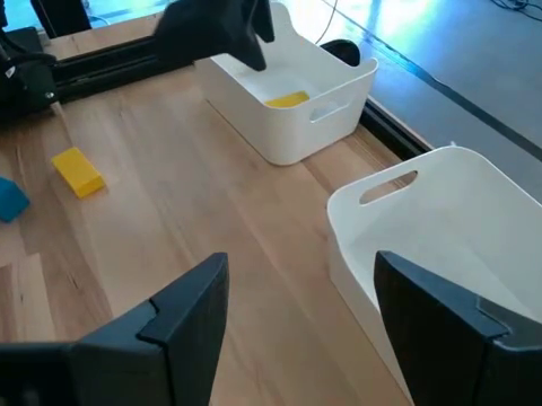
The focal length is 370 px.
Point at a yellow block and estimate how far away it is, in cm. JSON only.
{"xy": [81, 176], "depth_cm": 37.2}
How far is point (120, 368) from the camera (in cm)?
4.6
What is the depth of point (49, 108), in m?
0.46
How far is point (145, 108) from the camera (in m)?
0.47
